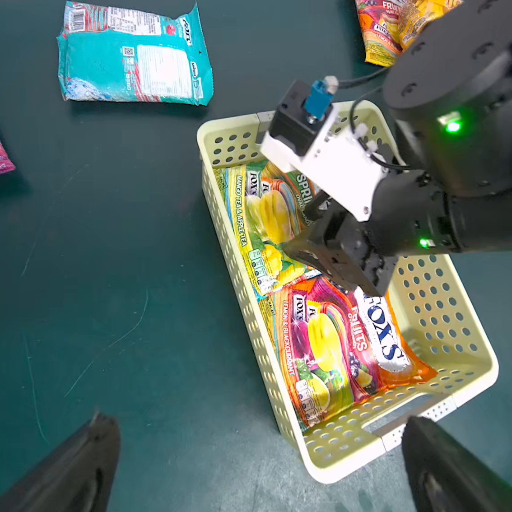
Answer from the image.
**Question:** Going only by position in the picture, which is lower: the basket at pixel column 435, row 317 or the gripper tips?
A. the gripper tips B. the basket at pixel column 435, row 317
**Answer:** A.

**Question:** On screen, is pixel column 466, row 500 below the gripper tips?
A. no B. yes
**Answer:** B.

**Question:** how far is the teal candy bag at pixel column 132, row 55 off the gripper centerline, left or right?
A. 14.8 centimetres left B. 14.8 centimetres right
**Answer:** A.

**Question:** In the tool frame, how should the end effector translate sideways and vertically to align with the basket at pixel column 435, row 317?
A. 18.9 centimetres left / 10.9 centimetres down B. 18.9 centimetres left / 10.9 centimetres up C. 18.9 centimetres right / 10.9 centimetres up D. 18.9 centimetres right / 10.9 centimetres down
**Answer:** D.

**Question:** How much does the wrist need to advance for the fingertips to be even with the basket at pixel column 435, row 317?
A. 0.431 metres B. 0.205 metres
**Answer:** B.

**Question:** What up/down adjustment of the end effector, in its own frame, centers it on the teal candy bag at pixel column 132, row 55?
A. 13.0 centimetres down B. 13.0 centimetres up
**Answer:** B.

